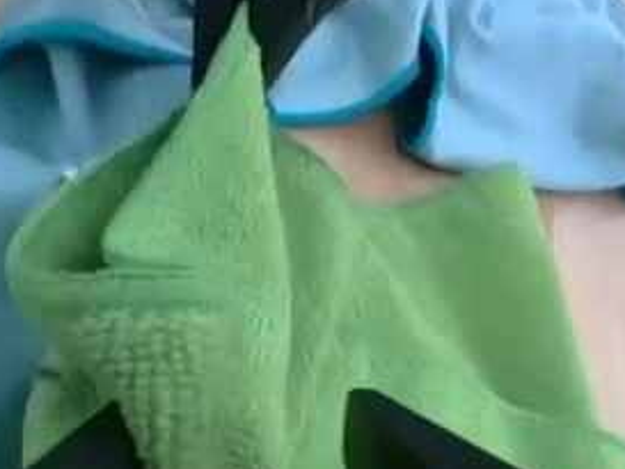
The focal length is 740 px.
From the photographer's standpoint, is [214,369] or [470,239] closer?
[214,369]

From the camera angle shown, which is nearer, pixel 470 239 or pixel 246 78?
pixel 246 78

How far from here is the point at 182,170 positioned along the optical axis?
12.7 centimetres

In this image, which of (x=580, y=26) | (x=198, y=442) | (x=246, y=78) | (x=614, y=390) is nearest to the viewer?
(x=198, y=442)

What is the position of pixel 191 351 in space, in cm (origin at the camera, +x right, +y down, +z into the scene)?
(-1.6, 1.5, 9.6)

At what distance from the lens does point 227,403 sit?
9.9 cm

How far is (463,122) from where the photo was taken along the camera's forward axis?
37.4 centimetres

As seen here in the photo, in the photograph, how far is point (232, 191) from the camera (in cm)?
12.9

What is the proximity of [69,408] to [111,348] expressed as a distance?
0.68 inches

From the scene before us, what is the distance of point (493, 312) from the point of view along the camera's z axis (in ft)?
1.004

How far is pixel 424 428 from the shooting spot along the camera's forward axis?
94 mm

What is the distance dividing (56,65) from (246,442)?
15.0cm

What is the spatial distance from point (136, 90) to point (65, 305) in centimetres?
12.3

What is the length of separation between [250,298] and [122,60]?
132 mm

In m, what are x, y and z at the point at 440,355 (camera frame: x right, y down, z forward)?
(0.044, 0.043, 0.271)

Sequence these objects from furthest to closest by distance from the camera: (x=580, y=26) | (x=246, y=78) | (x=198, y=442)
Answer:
(x=580, y=26), (x=246, y=78), (x=198, y=442)

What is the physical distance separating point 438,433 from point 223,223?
0.167ft

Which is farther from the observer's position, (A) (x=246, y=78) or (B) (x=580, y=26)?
(B) (x=580, y=26)

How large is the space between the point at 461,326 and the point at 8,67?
0.192 metres

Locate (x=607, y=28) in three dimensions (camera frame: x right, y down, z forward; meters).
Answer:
(0.148, -0.105, 0.426)

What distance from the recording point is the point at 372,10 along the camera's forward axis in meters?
0.355

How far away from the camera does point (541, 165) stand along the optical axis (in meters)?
0.400

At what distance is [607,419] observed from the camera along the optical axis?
13.36 inches
